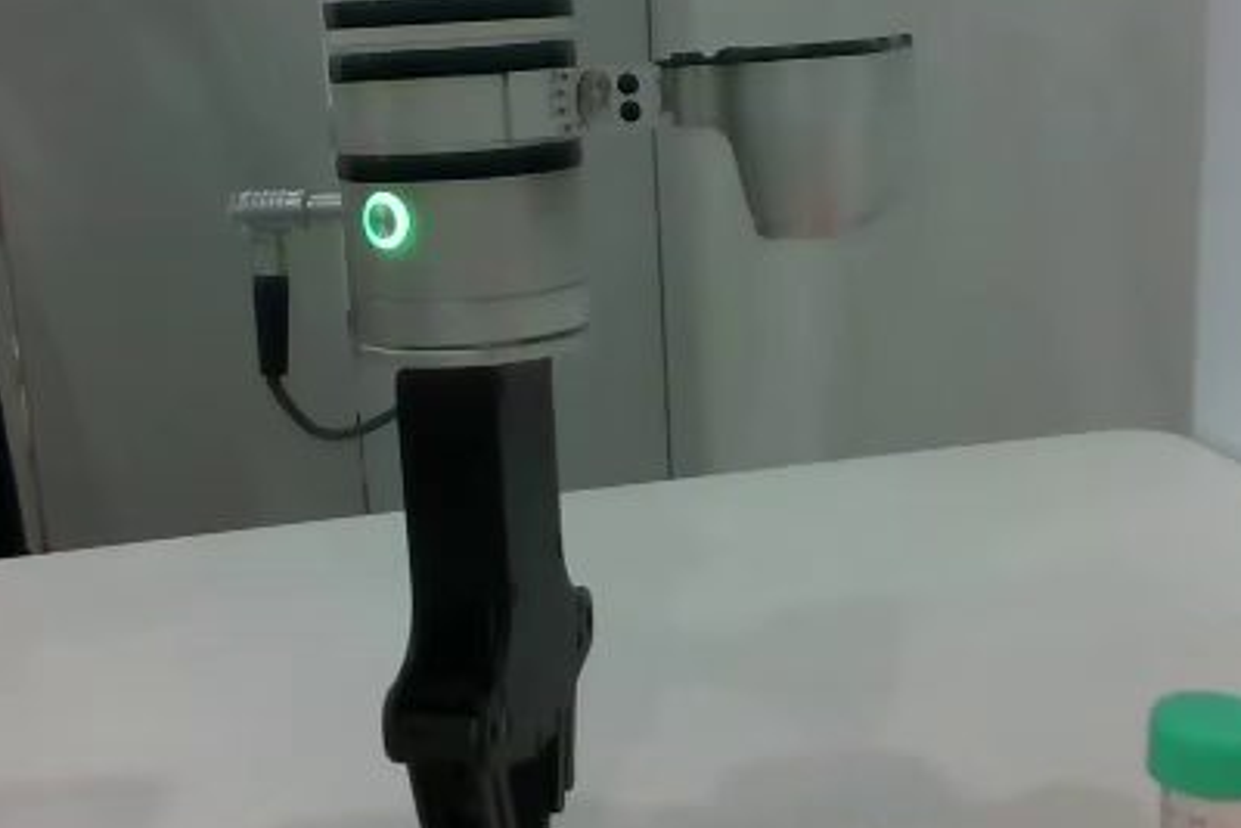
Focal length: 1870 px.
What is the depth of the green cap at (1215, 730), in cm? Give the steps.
True size ≈ 2.0 cm
Edge pixels: (1209, 800), (1219, 691)
Size in the image = √((1219 − 1209)² + (800 − 691)²) = 109 px
Depth = focal length × true size / size in the image = 1870 × 2.0 / 109 = 34.3 cm
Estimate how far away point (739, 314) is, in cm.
186.4
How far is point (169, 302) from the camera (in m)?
2.135
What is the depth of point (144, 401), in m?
2.161
